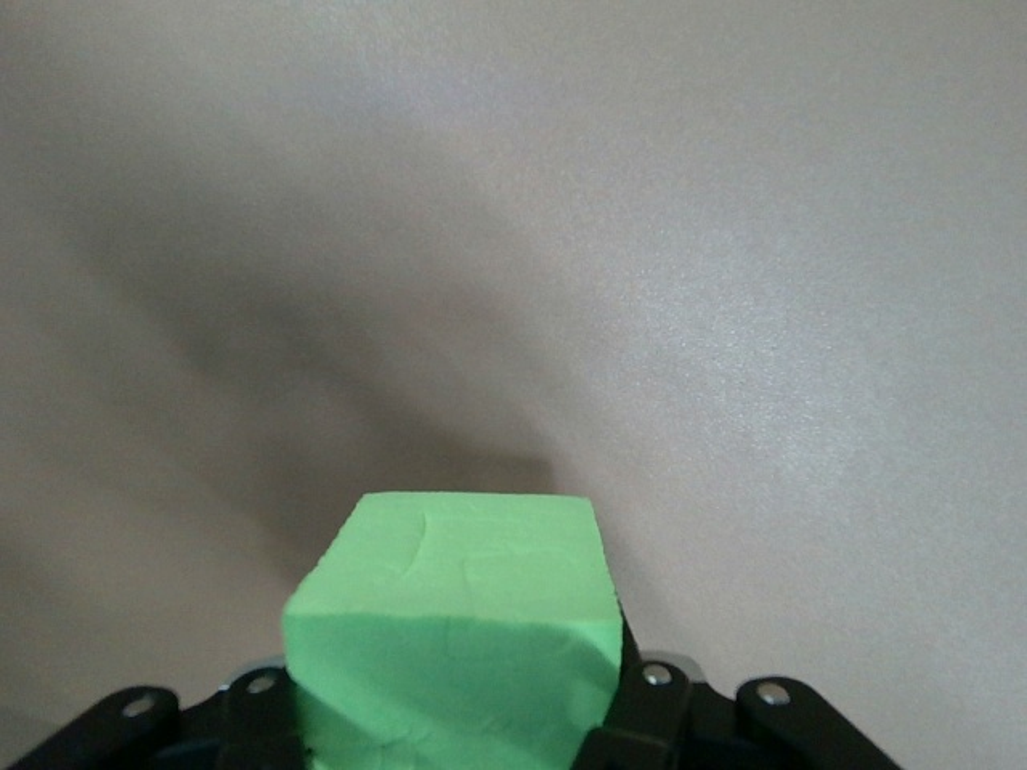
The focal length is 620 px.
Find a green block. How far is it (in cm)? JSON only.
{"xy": [454, 640], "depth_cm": 10.4}
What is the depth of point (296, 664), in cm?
10.7
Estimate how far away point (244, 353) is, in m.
0.194
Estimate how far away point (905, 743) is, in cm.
20.1
